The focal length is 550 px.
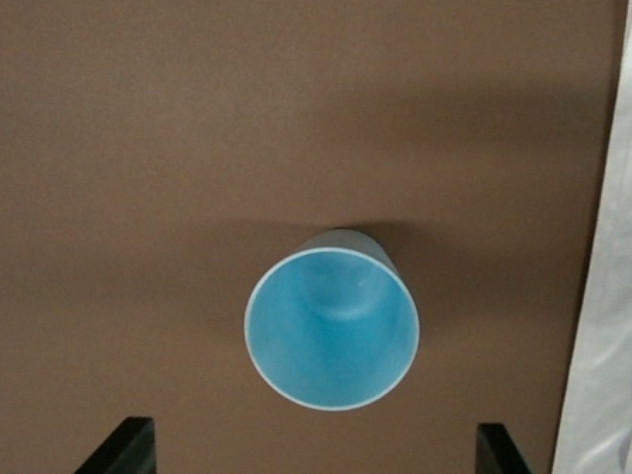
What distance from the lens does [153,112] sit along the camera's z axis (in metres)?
0.31

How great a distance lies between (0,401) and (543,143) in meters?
0.37

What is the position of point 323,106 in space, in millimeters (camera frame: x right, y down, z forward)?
(4, -70, 296)

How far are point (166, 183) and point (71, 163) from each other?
0.06 meters

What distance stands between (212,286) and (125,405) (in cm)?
10.0

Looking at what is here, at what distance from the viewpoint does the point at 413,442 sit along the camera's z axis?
1.105ft

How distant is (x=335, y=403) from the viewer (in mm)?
251

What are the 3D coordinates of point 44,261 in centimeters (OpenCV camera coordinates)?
(-16.0, 1.4, 33.4)

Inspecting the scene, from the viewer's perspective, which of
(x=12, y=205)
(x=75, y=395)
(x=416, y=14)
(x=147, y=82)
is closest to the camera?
(x=416, y=14)

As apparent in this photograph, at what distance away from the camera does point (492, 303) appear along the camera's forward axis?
31.1cm

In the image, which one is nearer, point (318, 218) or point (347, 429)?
point (318, 218)

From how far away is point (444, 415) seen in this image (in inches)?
13.01

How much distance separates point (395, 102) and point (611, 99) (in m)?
0.11

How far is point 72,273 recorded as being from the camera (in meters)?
0.33

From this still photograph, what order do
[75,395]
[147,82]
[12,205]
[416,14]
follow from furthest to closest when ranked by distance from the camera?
1. [75,395]
2. [12,205]
3. [147,82]
4. [416,14]

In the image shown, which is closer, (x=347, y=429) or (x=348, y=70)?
(x=348, y=70)

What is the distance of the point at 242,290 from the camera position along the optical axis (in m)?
0.33

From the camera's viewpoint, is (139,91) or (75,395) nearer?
(139,91)

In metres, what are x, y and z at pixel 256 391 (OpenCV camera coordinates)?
(-0.036, 0.095, 0.340)

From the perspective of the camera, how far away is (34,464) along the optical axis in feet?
1.21

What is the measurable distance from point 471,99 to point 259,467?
25.9 cm

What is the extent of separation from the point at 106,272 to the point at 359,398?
0.17 metres

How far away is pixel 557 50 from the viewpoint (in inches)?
10.85
